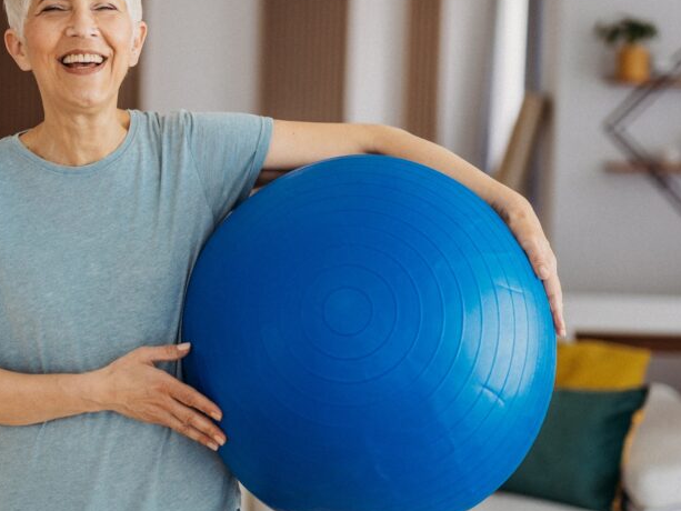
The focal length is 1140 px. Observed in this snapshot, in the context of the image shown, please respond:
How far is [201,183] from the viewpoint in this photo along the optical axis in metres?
1.43

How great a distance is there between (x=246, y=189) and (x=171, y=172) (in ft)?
0.40

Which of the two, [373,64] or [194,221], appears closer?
[194,221]

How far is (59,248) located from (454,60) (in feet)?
18.3

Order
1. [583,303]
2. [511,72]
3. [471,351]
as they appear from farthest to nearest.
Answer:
[511,72]
[583,303]
[471,351]

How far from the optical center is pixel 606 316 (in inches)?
181

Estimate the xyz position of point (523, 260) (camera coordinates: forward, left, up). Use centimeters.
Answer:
(140, -22, -1)

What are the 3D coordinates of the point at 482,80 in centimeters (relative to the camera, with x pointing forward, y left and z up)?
(669, -82, 102)

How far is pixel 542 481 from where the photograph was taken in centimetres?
311

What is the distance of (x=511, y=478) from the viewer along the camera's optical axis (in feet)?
10.3

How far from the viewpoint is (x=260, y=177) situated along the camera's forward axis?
5.18ft

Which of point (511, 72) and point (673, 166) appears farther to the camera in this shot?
point (511, 72)

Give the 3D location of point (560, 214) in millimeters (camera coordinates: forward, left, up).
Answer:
(4905, -929, 173)

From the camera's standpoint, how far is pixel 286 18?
21.3 feet

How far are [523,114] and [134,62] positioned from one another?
12.3 ft

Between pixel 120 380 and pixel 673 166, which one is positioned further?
pixel 673 166

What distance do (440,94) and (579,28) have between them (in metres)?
1.92

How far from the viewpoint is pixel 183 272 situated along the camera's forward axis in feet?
4.64

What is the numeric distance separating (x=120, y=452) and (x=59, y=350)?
15 centimetres

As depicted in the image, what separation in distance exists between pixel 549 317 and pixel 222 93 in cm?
531

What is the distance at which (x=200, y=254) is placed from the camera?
1.41 meters

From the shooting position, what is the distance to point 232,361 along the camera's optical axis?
52.3 inches

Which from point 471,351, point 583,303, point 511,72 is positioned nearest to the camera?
point 471,351
